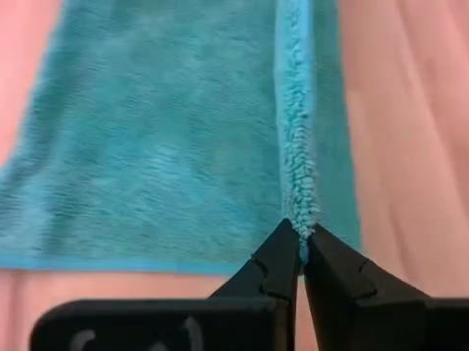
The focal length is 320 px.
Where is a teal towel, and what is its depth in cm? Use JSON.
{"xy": [182, 147], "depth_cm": 17.7}
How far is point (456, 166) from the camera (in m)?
0.195
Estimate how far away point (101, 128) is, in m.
0.175
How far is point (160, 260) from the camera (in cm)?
15.6
